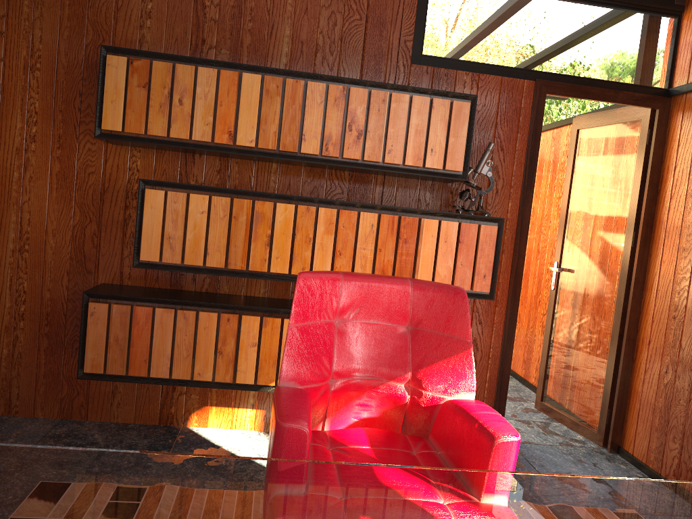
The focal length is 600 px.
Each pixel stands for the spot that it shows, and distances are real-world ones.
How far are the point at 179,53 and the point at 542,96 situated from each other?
1814 mm

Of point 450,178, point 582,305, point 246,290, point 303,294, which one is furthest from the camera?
point 582,305

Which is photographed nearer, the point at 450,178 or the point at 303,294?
the point at 303,294

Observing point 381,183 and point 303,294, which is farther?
point 381,183

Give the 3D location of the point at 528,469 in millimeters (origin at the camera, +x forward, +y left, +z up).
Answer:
(2935, -895, -1028)

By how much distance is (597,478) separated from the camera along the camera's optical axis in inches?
51.6

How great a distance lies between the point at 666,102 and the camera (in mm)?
3134

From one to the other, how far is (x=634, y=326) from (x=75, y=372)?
9.50 feet

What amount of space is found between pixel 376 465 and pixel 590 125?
306 cm

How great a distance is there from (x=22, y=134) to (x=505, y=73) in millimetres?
2358

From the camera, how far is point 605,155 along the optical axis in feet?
11.5

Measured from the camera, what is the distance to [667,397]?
295 cm

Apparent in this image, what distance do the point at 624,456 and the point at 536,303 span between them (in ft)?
4.79

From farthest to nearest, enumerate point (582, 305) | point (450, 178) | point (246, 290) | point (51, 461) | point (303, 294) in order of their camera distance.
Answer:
1. point (582, 305)
2. point (246, 290)
3. point (450, 178)
4. point (303, 294)
5. point (51, 461)

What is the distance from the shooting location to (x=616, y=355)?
3311 millimetres

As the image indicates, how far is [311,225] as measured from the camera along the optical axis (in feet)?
8.77

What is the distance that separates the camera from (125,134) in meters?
2.58

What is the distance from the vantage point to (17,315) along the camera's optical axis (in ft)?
9.42

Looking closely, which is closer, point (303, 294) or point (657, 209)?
point (303, 294)

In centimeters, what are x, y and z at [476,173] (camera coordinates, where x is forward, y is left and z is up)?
(285, -62, 41)

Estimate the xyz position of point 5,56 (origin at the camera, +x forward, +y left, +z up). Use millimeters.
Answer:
(2762, 1568, 936)

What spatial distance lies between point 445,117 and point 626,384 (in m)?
1.79

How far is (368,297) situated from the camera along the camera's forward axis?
6.48 ft
